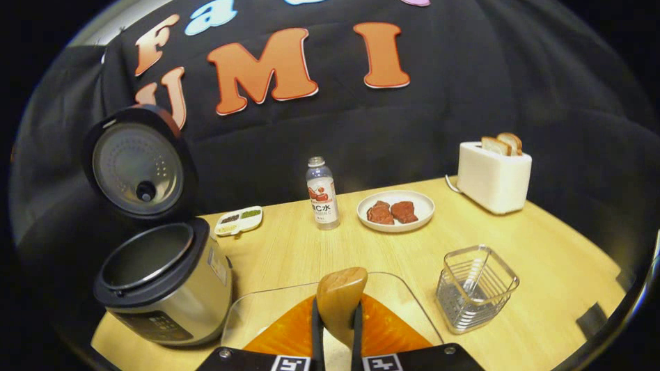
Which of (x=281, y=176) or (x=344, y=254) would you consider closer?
(x=344, y=254)

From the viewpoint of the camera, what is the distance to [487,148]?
1.539 feet

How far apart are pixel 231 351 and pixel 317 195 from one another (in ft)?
1.552

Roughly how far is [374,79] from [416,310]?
2.407 feet

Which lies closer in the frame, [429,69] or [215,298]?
[215,298]

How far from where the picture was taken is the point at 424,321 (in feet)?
0.771

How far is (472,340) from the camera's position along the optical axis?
0.177m

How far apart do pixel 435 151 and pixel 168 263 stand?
0.858 metres

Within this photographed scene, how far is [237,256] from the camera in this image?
498mm

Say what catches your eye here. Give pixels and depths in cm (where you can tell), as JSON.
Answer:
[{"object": "clear glass container", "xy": [403, 294]}, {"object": "wooden spoon", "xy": [341, 296], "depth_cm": 10.6}, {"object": "small divided dish", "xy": [239, 220], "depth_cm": 68.5}, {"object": "rice cooker", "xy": [166, 287], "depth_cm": 18.4}, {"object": "wooden table", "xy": [549, 269]}, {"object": "bottle", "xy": [322, 193], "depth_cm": 52.5}]

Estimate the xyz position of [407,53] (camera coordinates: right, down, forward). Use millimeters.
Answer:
(266, -530, 621)

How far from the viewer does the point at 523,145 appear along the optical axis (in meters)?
0.653

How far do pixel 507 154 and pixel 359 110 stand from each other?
0.487m

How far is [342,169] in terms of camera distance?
788 mm

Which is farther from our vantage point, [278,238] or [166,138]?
[278,238]

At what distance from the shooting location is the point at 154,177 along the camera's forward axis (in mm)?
305

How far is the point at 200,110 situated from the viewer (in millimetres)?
676

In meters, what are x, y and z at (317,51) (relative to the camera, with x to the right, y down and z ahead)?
(-0.046, -0.511, 0.618)
